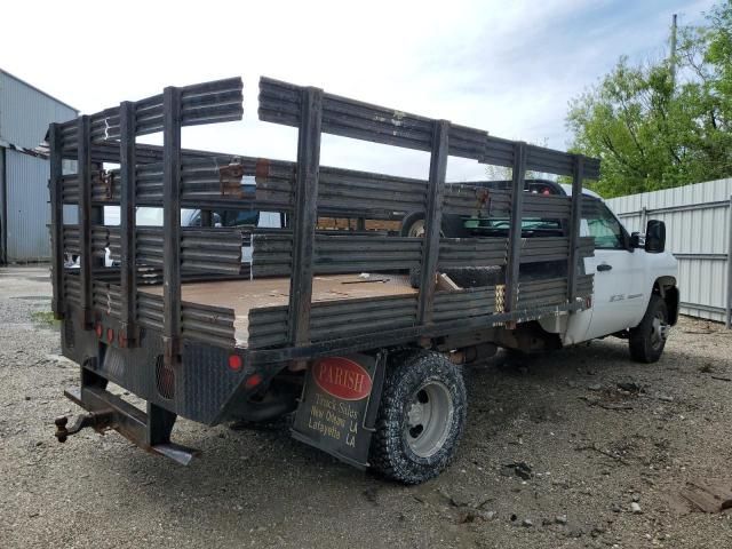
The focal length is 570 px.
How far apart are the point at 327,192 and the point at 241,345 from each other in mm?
838

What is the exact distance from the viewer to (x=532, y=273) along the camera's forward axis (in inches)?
193

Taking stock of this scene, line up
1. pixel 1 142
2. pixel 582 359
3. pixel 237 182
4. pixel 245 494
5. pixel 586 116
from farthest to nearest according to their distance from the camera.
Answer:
1. pixel 586 116
2. pixel 1 142
3. pixel 582 359
4. pixel 245 494
5. pixel 237 182

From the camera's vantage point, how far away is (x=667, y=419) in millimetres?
4922

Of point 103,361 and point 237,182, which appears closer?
point 237,182

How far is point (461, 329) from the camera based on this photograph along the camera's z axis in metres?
3.67

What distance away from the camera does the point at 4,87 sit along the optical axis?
69.1 ft

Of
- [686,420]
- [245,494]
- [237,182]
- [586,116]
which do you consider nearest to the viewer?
[237,182]

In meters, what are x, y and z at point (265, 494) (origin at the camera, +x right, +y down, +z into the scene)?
(-0.60, 1.31, 3.40)

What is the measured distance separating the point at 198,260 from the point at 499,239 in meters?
2.11

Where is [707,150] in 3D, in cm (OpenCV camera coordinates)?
(1188, -432, 1988)

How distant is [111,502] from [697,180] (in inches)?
841

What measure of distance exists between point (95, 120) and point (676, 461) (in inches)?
174

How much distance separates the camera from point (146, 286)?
4051 millimetres

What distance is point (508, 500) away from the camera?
3.43 m

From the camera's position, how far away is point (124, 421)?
3443 millimetres

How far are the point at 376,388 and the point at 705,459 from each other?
2.59 meters

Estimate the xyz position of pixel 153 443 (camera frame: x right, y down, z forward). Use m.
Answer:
(-1.18, 0.94, 3.19)

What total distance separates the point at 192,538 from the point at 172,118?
2093 mm

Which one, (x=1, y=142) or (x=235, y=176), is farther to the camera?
(x=1, y=142)

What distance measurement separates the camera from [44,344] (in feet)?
22.8

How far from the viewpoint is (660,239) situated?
19.3 ft

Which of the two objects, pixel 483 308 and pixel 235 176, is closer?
pixel 235 176
